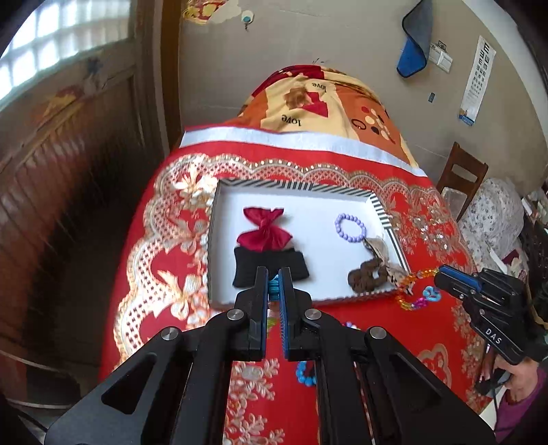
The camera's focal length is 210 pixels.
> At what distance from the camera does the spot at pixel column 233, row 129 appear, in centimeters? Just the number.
43.2
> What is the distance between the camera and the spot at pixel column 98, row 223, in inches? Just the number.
13.5
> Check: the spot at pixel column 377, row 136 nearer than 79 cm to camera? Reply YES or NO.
YES
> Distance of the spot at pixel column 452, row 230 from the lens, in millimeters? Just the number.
454
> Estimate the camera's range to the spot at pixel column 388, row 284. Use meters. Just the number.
0.301
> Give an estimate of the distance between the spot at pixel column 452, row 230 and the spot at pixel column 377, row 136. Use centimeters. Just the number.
36.3
